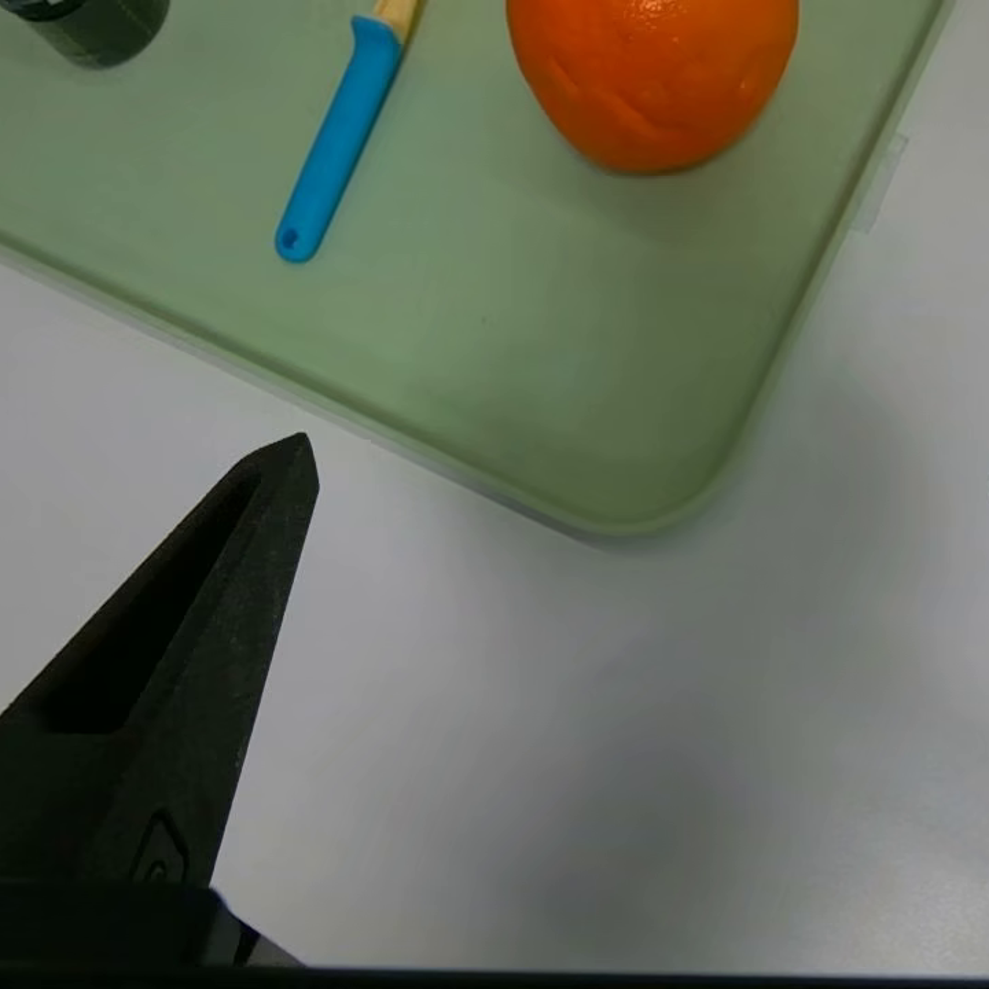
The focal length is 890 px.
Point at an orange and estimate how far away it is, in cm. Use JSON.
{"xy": [651, 73], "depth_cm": 20.5}
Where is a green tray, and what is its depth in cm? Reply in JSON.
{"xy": [541, 307], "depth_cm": 26.3}
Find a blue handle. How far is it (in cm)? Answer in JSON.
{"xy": [352, 114], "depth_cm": 27.8}
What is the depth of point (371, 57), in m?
0.28
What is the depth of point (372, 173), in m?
0.28
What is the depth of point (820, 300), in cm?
24.8
